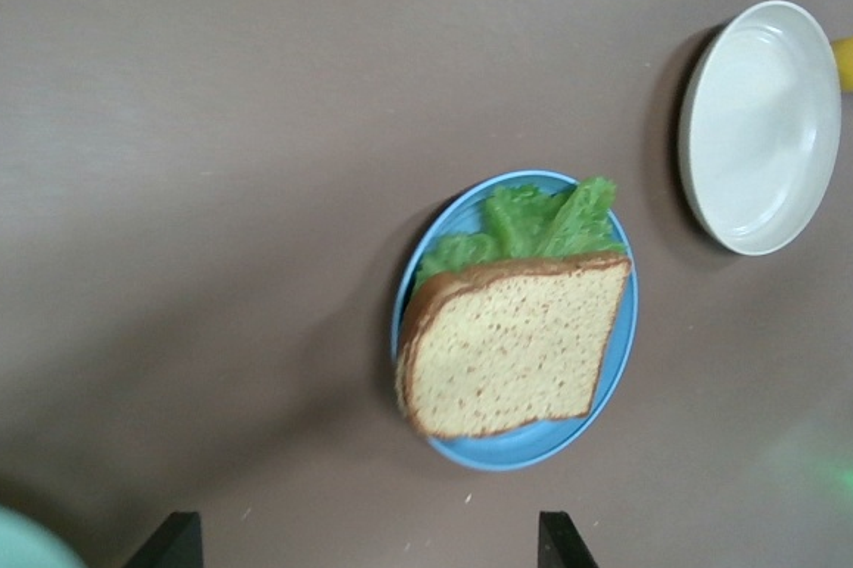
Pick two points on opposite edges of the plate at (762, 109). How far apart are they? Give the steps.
Real size ~ 19.6 cm
Edge pixels: (760, 3), (760, 253)
Apparent size = 253 - 3 = 250 px
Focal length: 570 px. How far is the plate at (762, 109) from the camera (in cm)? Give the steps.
Depth = focal length * real size / apparent size = 570 * 19.6 / 250 = 44.7 cm
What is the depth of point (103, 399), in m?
0.287
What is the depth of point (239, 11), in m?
0.287
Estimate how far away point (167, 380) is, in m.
0.300
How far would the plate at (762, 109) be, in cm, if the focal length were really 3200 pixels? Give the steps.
Depth = focal length * real size / apparent size = 3200 * 19.6 / 250 = 250.9 cm
